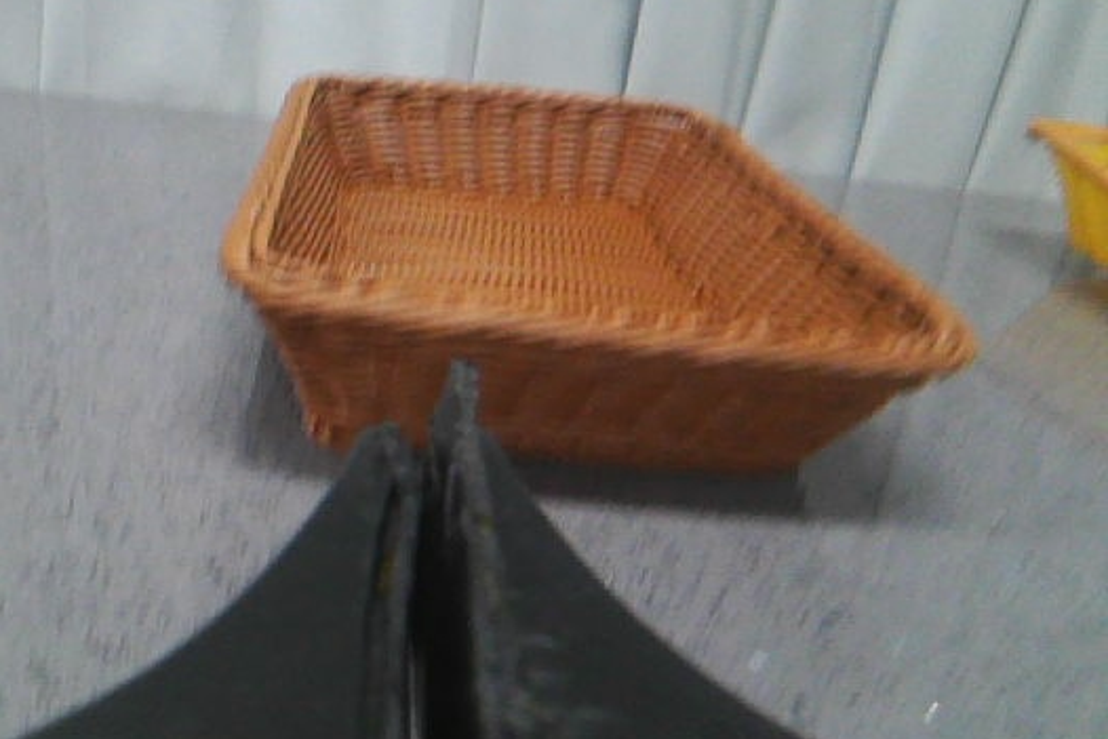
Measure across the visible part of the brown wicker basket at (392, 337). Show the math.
Real size ≈ 23.9 cm
Edge pixels: (221, 254), (948, 304)
Size in the image = sqrt((948 - 221)^2 + (304 - 254)^2) = 729 px
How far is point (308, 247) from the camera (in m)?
0.422
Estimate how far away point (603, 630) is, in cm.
7.3
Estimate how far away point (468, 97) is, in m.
0.599
